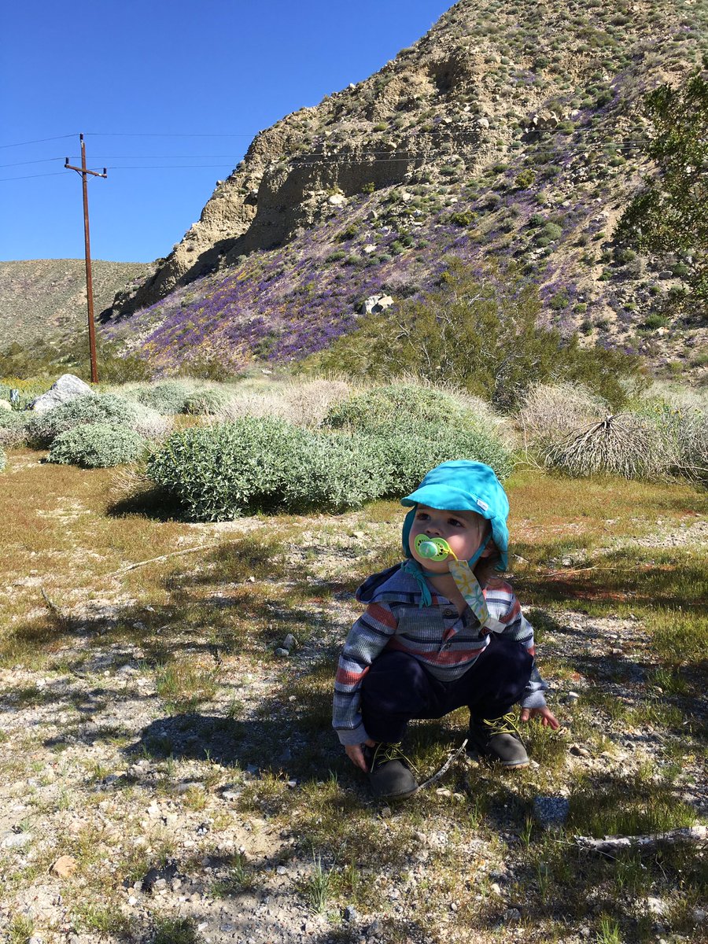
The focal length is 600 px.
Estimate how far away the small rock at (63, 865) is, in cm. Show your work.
Opposite edges: (50, 868), (77, 868)
Physical size ≈ 9.7 cm
Size in pixels = 77 - 50 = 27 px
Depth = focal length * physical size / size in pixels = 600 * 9.7 / 27 = 215.6 cm
